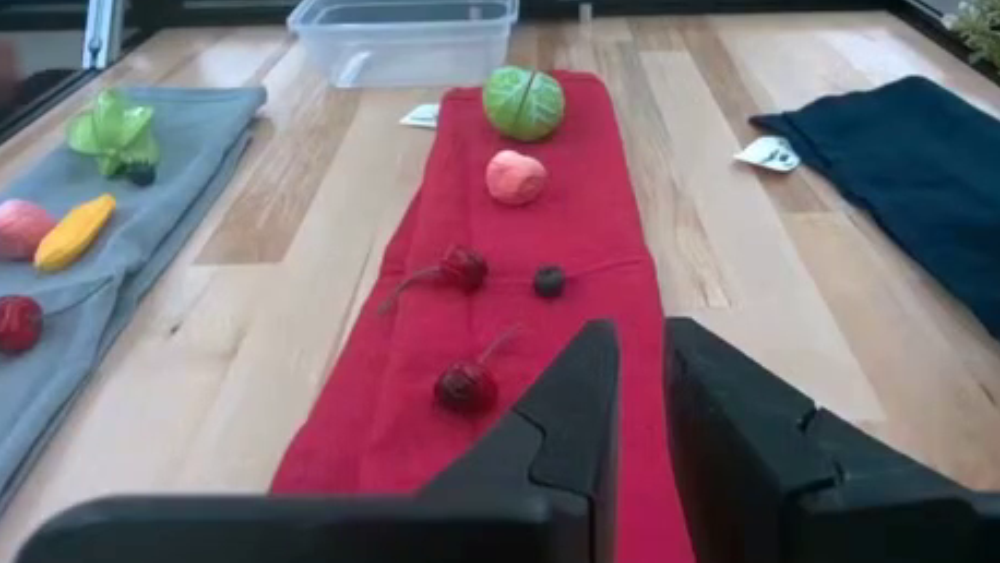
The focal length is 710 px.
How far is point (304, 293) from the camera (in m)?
0.337
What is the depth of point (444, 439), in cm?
25.0
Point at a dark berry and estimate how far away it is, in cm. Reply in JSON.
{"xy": [549, 284], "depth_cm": 32.1}
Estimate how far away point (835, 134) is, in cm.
46.0
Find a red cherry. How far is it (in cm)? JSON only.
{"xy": [9, 319], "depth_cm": 28.8}
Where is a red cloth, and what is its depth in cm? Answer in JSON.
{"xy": [378, 439], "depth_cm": 25.0}
